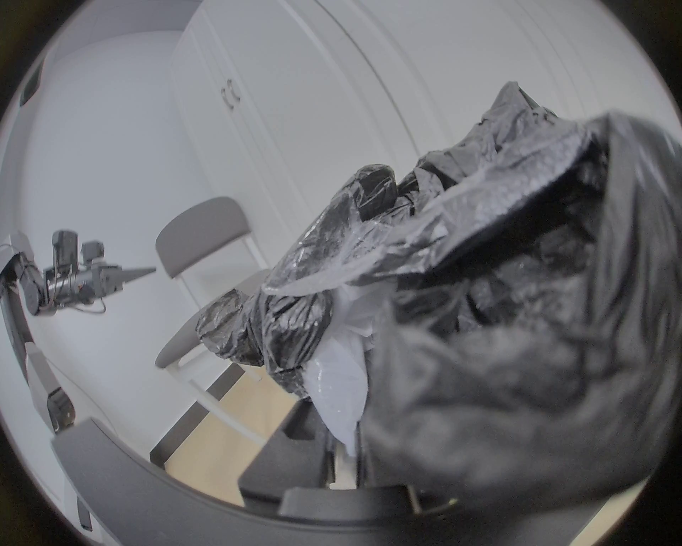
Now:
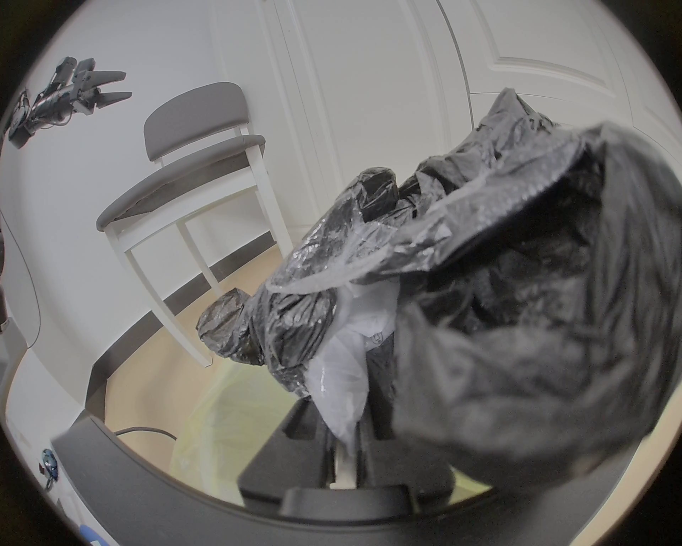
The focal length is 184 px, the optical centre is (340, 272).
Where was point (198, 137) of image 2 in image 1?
[210, 253]
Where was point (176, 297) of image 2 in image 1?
[217, 385]
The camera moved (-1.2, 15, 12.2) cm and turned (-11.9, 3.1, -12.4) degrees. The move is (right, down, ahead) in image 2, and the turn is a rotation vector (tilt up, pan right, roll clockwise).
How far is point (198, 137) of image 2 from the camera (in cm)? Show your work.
Match in image 1: (210, 253)
Lens distortion: too large to triangulate
Depth by eye: about 43.2 cm
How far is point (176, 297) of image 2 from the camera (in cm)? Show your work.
Match in image 1: (217, 385)
Lens distortion: too large to triangulate
Depth by eye: about 67.0 cm
